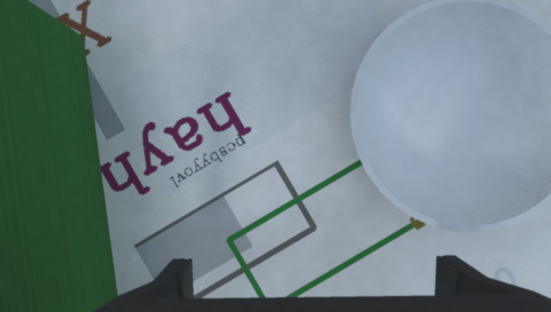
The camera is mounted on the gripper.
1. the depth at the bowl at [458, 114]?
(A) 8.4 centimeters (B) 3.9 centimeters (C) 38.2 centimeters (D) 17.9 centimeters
D
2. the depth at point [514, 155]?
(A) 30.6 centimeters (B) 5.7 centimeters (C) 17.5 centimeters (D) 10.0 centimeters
C
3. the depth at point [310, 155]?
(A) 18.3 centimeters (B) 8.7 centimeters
A
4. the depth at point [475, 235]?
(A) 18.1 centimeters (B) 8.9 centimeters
A
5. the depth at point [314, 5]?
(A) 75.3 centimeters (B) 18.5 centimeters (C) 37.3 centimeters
B
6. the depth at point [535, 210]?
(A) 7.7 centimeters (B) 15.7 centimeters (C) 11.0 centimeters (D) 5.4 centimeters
B
